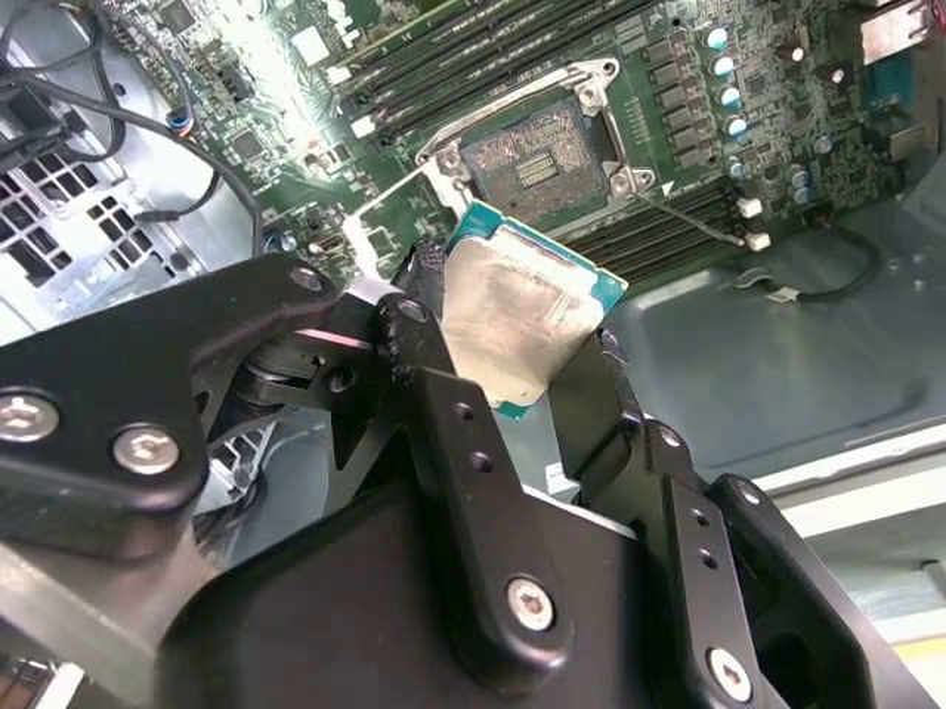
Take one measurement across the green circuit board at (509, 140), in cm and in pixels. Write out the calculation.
Real span ≈ 32.1 cm
Opposite edges: (195, 140), (862, 140)
Span in the image = 862 − 195 = 667 px
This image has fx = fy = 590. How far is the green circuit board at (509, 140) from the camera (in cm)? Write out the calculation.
Depth = focal length × real span ÷ span in the image = 590 × 32.1 ÷ 667 = 28.4 cm
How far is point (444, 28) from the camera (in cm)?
25.0
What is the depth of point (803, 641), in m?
0.09
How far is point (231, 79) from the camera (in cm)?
26.7
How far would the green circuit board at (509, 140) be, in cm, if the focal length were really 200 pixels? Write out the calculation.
Depth = focal length × real span ÷ span in the image = 200 × 32.1 ÷ 667 = 9.6 cm
